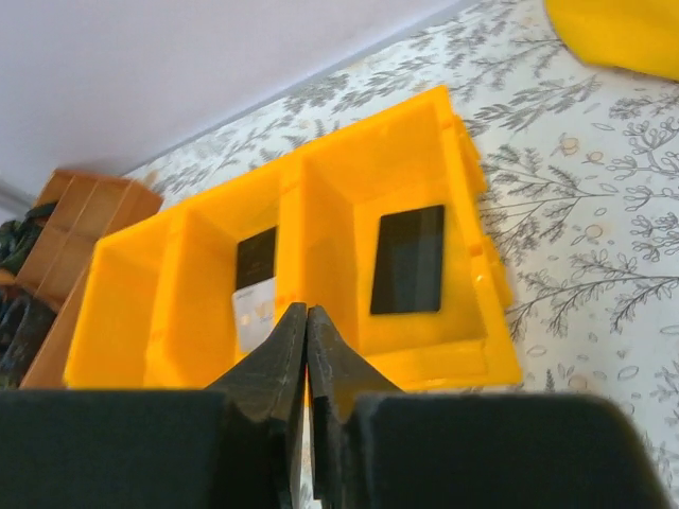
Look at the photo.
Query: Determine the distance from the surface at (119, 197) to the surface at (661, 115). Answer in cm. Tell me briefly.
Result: ~53.8 centimetres
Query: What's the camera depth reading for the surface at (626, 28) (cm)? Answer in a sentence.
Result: It's roughly 30.0 centimetres from the lens.
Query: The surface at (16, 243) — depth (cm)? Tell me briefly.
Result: Close to 59.9 centimetres.
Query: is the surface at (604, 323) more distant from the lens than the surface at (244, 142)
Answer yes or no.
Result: no
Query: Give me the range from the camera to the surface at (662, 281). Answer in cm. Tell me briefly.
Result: Somewhere near 25.9 centimetres.
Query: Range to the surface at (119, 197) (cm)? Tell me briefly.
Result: Approximately 55.2 centimetres.
